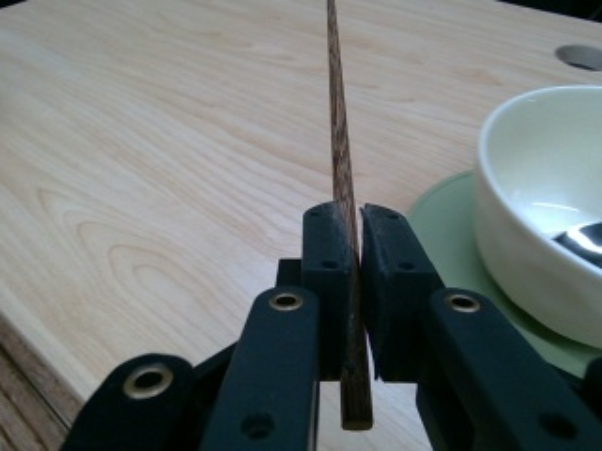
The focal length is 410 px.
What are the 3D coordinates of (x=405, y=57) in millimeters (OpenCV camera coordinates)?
(92, -148, 355)

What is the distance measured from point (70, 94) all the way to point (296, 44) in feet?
0.645

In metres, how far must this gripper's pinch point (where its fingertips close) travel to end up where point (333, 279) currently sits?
0.036

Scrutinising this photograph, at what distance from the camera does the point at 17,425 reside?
162 millimetres

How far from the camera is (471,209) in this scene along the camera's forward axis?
0.728 ft

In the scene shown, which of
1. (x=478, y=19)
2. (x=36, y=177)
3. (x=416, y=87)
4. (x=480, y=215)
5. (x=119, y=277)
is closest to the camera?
(x=480, y=215)

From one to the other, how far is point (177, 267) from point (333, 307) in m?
0.151

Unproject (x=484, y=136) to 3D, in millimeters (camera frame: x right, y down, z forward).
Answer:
(73, -35, 159)

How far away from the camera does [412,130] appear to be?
0.283 meters

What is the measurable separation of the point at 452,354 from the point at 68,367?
17.4 centimetres

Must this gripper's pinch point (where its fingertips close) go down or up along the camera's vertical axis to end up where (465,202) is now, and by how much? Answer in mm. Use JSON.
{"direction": "up", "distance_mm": 20}

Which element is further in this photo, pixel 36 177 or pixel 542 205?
pixel 36 177

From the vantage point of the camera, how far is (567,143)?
19.3 cm

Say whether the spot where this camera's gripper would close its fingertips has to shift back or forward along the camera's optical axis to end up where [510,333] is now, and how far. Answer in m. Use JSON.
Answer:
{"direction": "back", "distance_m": 0.050}

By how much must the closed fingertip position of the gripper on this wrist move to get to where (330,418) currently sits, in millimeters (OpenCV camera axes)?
(-2, 68, 46)

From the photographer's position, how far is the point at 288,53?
36.8 centimetres

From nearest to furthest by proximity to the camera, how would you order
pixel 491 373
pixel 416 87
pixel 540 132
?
1. pixel 491 373
2. pixel 540 132
3. pixel 416 87

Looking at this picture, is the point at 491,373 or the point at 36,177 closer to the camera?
the point at 491,373

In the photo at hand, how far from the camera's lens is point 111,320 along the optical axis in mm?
193

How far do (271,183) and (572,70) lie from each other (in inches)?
10.99

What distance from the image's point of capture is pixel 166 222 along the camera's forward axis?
0.763 ft

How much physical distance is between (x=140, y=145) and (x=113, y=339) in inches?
5.74

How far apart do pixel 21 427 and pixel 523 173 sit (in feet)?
0.797

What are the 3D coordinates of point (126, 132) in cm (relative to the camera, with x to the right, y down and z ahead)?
(-12.3, -6.6, 29.5)

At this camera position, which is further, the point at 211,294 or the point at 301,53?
the point at 301,53

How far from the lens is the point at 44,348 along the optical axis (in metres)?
0.184

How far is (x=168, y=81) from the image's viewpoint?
1.118ft
